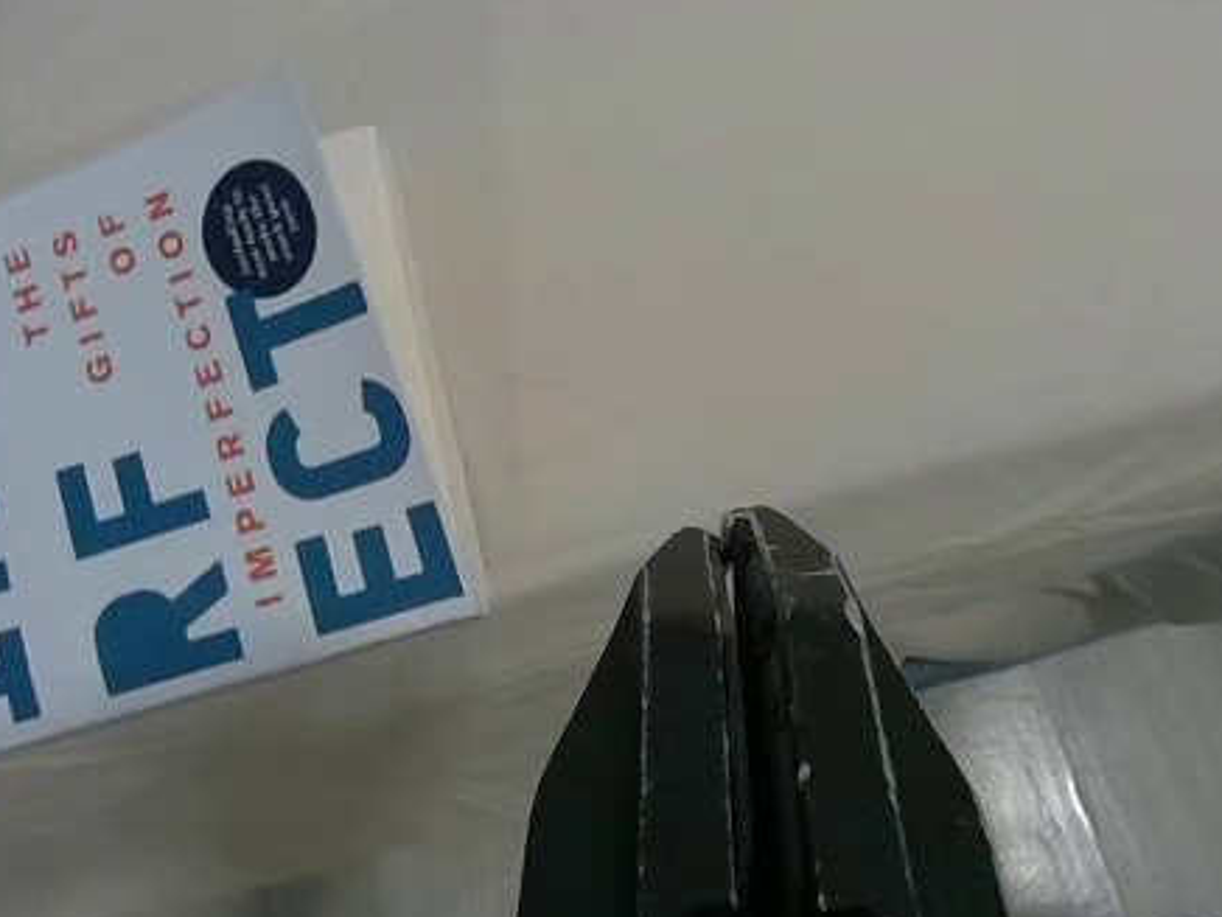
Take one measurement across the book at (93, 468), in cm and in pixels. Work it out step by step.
Actual size ≈ 15.0 cm
Edge pixels: (15, 195), (161, 702)
Size in the image = √((161 − 15)² + (702 − 195)²) = 528 px
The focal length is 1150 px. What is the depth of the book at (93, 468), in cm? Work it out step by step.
Distance from the camera = focal length × actual size ÷ size in the image = 1150 × 15.0 ÷ 528 = 32.7 cm
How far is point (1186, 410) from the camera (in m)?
0.334
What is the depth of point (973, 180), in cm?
35.1
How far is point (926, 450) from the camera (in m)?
0.326
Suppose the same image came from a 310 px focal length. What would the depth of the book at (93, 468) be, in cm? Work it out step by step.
Distance from the camera = focal length × actual size ÷ size in the image = 310 × 15.0 ÷ 528 = 8.8 cm
